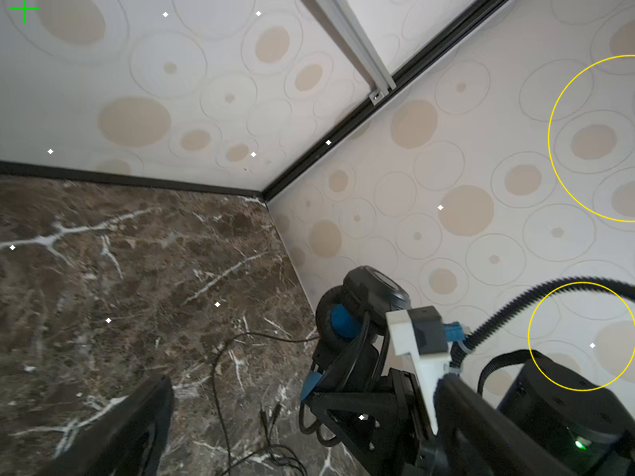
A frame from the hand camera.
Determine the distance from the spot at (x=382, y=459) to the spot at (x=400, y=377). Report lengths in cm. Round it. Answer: 7 centimetres
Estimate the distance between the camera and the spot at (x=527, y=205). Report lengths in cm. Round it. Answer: 56 centimetres
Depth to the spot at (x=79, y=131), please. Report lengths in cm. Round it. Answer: 38 centimetres
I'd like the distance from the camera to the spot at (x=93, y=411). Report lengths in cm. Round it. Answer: 30 centimetres
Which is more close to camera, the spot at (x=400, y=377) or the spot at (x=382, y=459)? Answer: the spot at (x=382, y=459)
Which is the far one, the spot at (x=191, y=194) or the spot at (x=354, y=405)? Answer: the spot at (x=191, y=194)
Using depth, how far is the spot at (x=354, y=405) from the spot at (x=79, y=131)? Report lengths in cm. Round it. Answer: 51 centimetres
